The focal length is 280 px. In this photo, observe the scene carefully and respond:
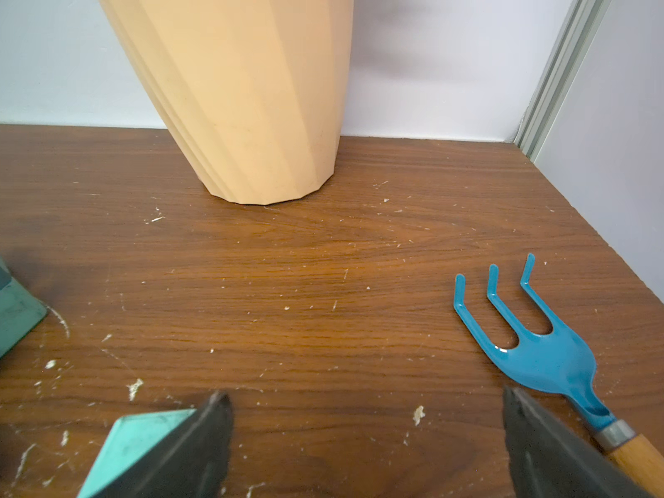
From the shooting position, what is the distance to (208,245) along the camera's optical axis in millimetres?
264

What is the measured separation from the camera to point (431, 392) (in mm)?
170

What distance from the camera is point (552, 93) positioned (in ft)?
1.321

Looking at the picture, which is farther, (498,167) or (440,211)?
(498,167)

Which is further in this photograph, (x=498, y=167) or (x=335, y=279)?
(x=498, y=167)

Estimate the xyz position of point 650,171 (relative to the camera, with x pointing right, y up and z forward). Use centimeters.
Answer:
(35.0, 8.0, 28.3)

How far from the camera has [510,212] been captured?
0.307m

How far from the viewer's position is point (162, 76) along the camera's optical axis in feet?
0.668

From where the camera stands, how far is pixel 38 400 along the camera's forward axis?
176 mm

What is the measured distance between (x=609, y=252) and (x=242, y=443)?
1.173ft

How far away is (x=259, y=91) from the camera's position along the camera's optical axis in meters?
0.211

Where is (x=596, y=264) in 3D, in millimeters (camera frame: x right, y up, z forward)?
(254, -14, 250)

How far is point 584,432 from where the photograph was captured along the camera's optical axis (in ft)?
0.500

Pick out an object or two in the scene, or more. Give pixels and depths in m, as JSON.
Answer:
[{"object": "ribbed peach flowerpot", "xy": [250, 108], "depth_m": 0.218}]

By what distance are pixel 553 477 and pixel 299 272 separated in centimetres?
19.7

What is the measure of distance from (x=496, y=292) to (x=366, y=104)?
1.092 ft

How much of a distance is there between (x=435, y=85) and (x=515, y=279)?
31.3cm

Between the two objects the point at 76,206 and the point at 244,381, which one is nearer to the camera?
the point at 244,381
